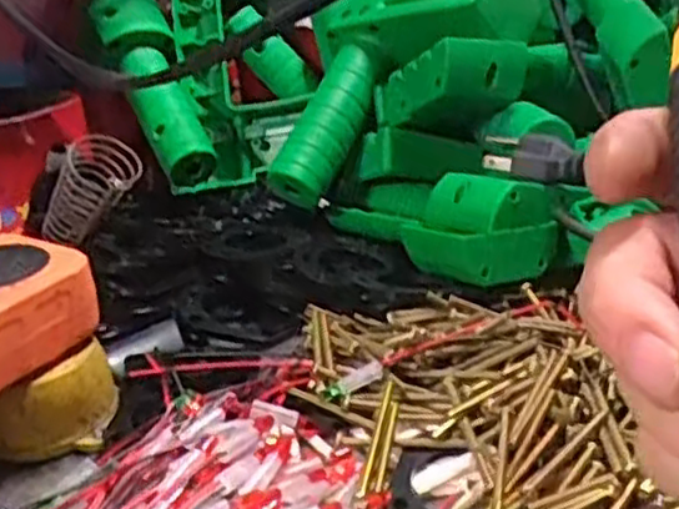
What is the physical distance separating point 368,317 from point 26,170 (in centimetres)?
26.3

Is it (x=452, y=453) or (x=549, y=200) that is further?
(x=549, y=200)

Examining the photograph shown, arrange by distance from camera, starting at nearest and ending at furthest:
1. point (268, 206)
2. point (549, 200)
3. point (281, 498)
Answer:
1. point (281, 498)
2. point (549, 200)
3. point (268, 206)

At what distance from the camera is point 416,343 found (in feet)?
1.196

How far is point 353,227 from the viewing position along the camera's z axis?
0.509 m

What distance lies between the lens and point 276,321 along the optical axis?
0.440 meters

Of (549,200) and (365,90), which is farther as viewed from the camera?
(365,90)

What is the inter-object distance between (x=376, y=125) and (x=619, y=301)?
1.090 ft

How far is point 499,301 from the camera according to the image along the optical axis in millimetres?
420

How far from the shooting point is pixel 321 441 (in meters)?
0.345

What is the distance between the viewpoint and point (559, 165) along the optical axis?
41.6 centimetres

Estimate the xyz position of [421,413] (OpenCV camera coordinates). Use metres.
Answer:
(0.032, 0.063, 0.348)

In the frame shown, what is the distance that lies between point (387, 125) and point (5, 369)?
25.2cm

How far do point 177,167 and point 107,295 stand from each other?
0.381 feet

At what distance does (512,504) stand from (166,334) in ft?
0.649

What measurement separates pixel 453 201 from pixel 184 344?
0.481ft

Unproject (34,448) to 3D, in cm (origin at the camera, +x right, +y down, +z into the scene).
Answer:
(-11.7, 7.4, 33.8)

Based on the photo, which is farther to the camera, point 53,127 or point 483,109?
point 53,127

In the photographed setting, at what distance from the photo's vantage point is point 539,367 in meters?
0.348

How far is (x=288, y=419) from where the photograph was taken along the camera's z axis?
34.3 cm

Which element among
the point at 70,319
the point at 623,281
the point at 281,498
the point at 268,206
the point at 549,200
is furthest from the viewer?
the point at 268,206

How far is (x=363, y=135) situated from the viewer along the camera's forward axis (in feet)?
1.622

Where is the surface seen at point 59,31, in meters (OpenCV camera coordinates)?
(-0.194, -0.155, 0.614)
